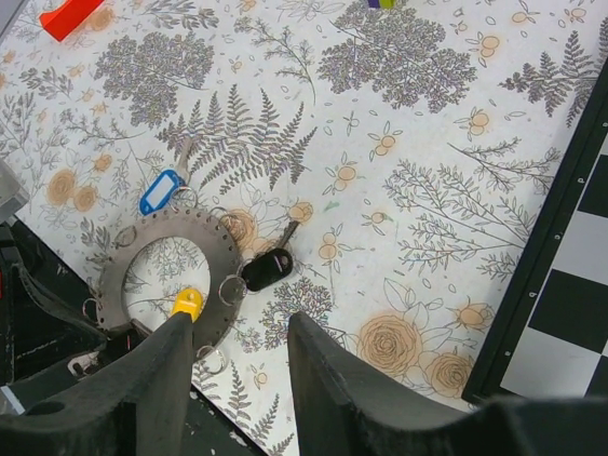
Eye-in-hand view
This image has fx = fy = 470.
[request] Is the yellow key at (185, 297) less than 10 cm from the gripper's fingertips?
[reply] No.
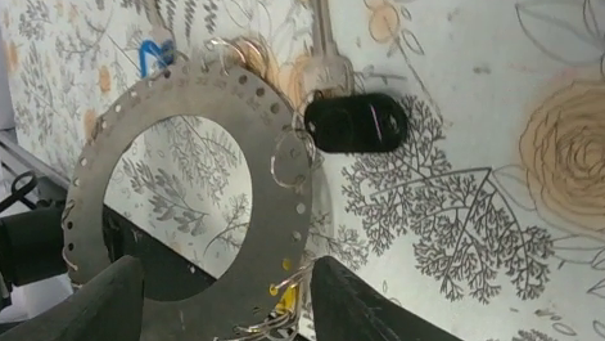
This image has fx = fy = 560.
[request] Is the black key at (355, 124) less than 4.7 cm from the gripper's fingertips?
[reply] No.
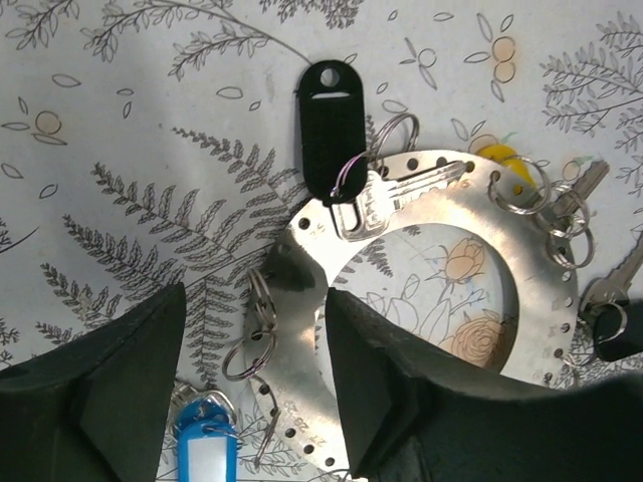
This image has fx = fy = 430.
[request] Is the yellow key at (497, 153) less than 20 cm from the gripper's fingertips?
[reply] Yes.
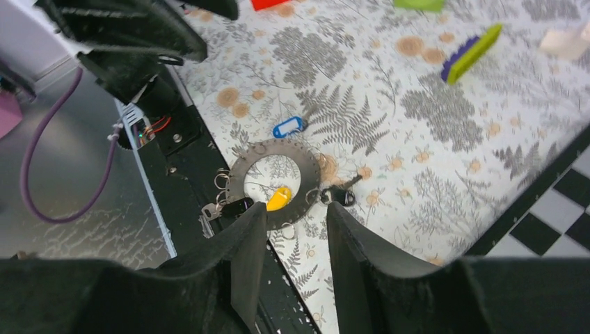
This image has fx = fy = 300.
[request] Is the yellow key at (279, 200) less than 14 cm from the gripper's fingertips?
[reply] No.
